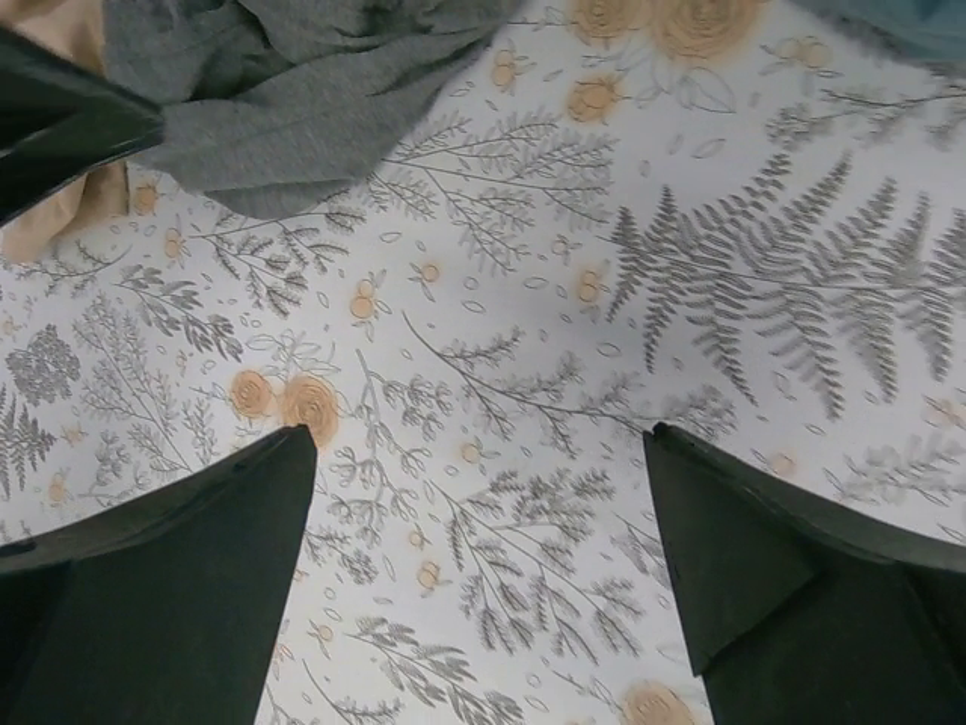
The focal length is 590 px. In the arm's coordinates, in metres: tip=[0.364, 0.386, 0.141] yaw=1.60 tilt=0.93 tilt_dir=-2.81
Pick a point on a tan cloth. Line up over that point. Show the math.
Tan cloth: at (65, 26)
Going straight down, the gripper lands at: (583, 406)
Gap right in the image ≈ -0.276 m
Gap up in the image ≈ 0.204 m
Image right, in the arm's axes = (cos(yaw), sin(yaw)) = (cos(1.60), sin(1.60)) = (-0.029, 1.000)
Image up, in the arm's axes = (-sin(yaw), cos(yaw)) = (-1.000, -0.029)
Move = gap right × image right + gap up × image up = -0.276 × (-0.029, 1.000) + 0.204 × (-1.000, -0.029) = (-0.196, -0.282) m
Target = tip + move = (0.364, 0.386) + (-0.196, -0.282) = (0.168, 0.104) m
Distance to move = √((-0.196)² + (-0.282)²) = 0.343 m
Lined up before moving (within 0.02 m)? 0.343 ≥ 0.02, so no
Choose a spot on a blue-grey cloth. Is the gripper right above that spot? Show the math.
Blue-grey cloth: at (287, 97)
Going straight down, the gripper lands at: (583, 406)
Gap right in the image ≈ -0.119 m
Gap up in the image ≈ 0.136 m
Image right, in the arm's axes = (cos(yaw), sin(yaw)) = (cos(1.60), sin(1.60)) = (-0.029, 1.000)
Image up, in the arm's axes = (-sin(yaw), cos(yaw)) = (-1.000, -0.029)
Move = gap right × image right + gap up × image up = -0.119 × (-0.029, 1.000) + 0.136 × (-1.000, -0.029) = (-0.133, -0.123) m
Target = tip + move = (0.364, 0.386) + (-0.133, -0.123) = (0.231, 0.263) m
Distance to move = √((-0.133)² + (-0.123)²) = 0.181 m
Lined up (within 0.02 m)? 0.181 ≥ 0.02, so no
